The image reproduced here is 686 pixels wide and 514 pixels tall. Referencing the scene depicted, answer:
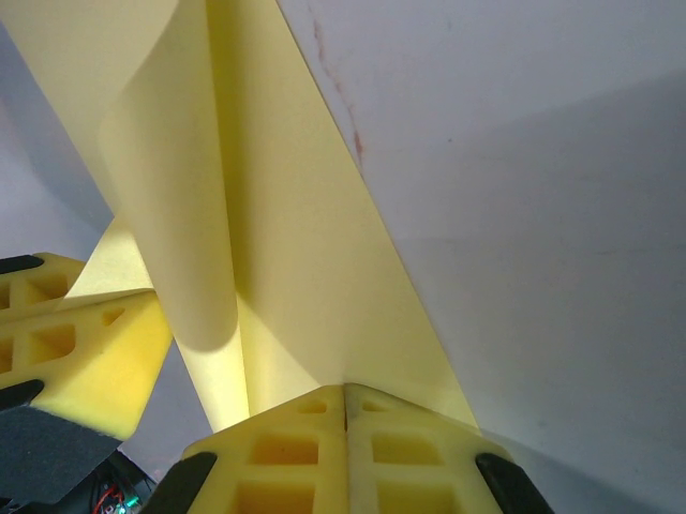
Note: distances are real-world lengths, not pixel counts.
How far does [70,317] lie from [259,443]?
7.1 cm

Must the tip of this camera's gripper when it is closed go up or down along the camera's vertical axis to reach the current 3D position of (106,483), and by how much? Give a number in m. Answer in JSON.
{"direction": "down", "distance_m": 0.172}

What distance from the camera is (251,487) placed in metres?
0.059

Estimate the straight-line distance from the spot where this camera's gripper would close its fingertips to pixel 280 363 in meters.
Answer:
0.022

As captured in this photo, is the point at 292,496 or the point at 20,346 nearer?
the point at 292,496

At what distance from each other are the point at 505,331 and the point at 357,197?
30 mm

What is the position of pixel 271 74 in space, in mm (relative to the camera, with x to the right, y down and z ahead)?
(-11, -29, 67)

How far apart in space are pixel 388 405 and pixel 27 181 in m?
0.205

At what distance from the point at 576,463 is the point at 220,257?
0.246 feet

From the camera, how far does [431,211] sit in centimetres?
6.1

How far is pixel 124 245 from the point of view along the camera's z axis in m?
0.113

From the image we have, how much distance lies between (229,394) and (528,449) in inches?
3.30

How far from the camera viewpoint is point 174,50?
0.066 meters

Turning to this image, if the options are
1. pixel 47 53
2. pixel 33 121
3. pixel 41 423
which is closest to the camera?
pixel 41 423

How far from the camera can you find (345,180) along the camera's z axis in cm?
6.8

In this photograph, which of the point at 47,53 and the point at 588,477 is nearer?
the point at 588,477

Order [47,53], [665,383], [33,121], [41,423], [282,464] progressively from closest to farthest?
[665,383] < [282,464] < [41,423] < [47,53] < [33,121]

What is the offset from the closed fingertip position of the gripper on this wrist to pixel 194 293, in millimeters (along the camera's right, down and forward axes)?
(-34, -25, 1)

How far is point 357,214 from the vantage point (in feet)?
0.226

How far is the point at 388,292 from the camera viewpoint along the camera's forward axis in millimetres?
72

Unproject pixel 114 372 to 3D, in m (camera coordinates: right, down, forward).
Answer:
(-0.059, 0.030, 0.109)

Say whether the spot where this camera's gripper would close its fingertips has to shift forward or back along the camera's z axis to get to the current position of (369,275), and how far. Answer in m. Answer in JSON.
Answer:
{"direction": "back", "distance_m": 0.021}

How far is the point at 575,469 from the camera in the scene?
62mm

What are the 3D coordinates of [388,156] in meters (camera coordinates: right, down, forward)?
(0.007, -0.015, 0.061)

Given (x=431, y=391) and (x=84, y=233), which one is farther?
(x=84, y=233)

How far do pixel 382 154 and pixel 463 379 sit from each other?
39 mm

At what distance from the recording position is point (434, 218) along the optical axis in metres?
0.061
